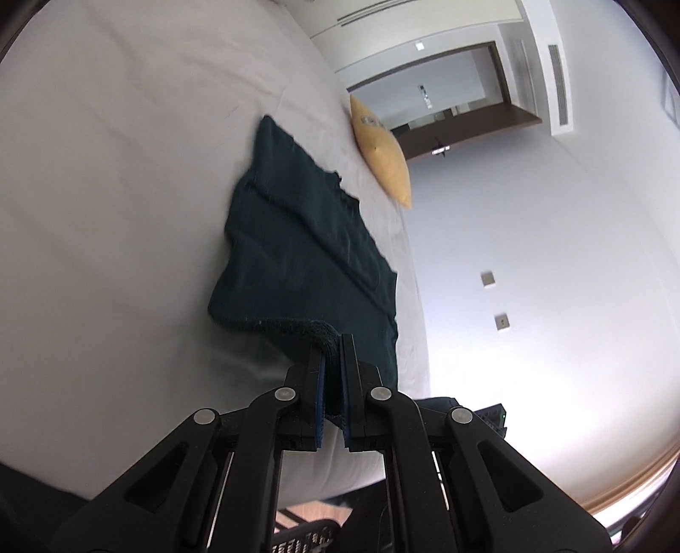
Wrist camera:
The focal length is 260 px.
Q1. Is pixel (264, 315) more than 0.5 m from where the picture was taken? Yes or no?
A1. No.

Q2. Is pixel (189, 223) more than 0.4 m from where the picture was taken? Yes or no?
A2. No.

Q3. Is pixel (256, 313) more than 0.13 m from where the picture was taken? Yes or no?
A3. Yes.

